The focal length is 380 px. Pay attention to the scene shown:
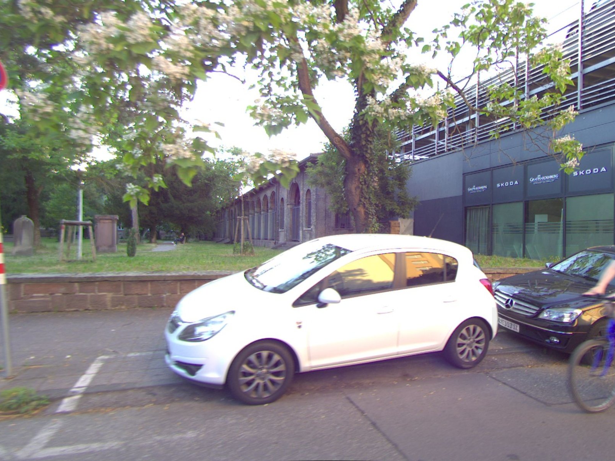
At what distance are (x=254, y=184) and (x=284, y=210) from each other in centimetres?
2463

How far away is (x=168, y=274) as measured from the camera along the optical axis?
22.9 feet

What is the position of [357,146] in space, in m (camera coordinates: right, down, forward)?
(1.26, -2.00, 9.38)

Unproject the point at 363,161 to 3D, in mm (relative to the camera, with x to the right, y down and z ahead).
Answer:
(1482, -1719, 9821)

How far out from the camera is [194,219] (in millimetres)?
45333

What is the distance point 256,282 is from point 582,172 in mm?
13434

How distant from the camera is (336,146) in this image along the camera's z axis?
9360mm

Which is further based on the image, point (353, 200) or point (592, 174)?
point (592, 174)

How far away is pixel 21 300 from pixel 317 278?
553cm

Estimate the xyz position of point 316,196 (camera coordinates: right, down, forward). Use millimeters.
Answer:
(574, -1982, 22997)

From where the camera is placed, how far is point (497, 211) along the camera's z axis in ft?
66.8

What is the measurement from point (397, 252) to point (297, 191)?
25.3m

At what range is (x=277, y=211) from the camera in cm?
3092

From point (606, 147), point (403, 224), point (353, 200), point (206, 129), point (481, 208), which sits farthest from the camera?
point (403, 224)

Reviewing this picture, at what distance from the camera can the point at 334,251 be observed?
4.08m

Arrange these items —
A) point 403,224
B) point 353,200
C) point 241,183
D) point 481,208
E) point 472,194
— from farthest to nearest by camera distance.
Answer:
point 403,224 > point 481,208 > point 472,194 > point 353,200 > point 241,183

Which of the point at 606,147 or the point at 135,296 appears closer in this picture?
the point at 135,296

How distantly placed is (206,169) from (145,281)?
36959mm

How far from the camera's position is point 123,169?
698 centimetres

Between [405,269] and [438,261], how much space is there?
0.50 metres

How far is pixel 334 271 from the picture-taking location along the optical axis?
3900 millimetres

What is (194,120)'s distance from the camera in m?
3.68

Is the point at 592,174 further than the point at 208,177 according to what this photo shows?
No
